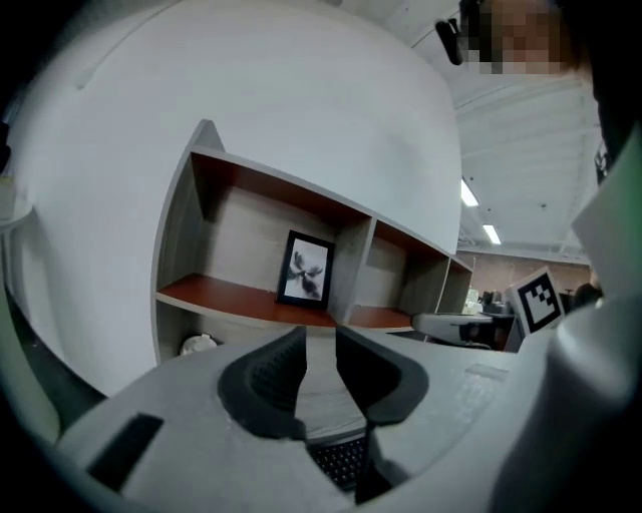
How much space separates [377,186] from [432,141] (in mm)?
478

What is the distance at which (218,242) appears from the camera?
0.936 ft

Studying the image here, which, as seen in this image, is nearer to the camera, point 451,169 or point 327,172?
point 327,172

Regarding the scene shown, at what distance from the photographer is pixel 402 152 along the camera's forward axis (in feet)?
1.433

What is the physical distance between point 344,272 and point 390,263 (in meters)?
0.230

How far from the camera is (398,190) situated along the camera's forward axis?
438 millimetres

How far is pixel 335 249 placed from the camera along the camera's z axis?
352 millimetres

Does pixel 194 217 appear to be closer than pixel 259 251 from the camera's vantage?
Yes

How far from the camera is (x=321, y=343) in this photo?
1.282 feet

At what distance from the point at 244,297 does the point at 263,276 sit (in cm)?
7.4

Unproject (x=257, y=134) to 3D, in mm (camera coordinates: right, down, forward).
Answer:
(-152, -282, 285)

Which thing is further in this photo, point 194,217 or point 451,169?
point 451,169

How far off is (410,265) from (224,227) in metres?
0.556

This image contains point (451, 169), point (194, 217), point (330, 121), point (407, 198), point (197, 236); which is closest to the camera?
point (194, 217)

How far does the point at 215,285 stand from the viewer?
25.6cm

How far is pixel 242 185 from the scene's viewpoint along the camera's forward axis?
267 mm

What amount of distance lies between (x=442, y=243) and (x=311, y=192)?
2.081ft

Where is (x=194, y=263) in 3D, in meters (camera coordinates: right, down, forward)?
(-0.270, 0.019, 0.264)

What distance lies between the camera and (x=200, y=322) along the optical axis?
281 mm

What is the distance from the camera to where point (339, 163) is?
36.2cm

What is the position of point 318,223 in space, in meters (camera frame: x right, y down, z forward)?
(-0.008, -0.072, 0.355)

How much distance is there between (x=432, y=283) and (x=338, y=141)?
0.486 metres

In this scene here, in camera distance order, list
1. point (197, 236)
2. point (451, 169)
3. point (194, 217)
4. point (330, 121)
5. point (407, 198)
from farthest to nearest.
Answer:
1. point (451, 169)
2. point (407, 198)
3. point (330, 121)
4. point (197, 236)
5. point (194, 217)
